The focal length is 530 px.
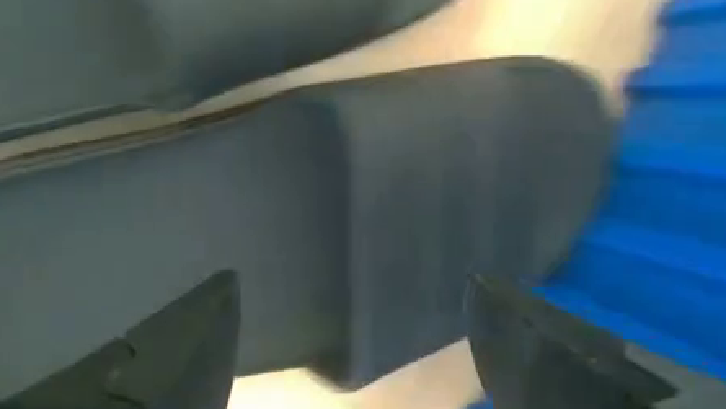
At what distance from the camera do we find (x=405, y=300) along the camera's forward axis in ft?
0.591

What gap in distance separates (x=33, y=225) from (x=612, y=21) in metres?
0.234

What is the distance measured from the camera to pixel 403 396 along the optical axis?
230 millimetres

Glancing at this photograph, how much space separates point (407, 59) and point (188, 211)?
0.099 metres

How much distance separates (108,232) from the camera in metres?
0.156

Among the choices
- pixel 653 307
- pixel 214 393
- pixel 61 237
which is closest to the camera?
pixel 214 393

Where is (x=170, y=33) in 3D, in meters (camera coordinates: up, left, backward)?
(0.046, 0.052, -0.138)

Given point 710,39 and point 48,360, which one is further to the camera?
point 710,39

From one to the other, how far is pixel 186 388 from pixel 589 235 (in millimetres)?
196

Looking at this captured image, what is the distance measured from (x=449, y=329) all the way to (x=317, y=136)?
0.282 ft

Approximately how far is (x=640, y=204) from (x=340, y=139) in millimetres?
128

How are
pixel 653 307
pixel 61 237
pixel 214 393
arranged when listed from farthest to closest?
1. pixel 653 307
2. pixel 61 237
3. pixel 214 393

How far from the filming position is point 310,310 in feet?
0.594

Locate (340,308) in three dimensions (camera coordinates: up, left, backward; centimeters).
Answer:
(-3.5, 0.8, -17.8)

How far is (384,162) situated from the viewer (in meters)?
0.165

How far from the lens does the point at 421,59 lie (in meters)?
0.204

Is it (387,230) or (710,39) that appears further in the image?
(710,39)

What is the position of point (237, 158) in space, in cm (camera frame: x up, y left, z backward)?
(1.5, 4.0, -16.6)

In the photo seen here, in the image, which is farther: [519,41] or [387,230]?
[519,41]

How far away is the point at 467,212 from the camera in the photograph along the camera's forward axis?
18.7 centimetres

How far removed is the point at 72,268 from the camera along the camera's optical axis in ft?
0.502

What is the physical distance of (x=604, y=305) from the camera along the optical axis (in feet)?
0.692

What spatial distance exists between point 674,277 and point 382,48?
0.130 m
